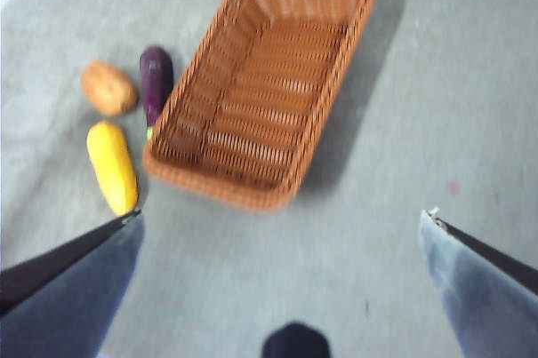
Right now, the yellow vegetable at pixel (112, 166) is 42.1 centimeters from the gripper tips.
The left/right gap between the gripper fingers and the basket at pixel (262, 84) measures 3.5 centimeters to the left.
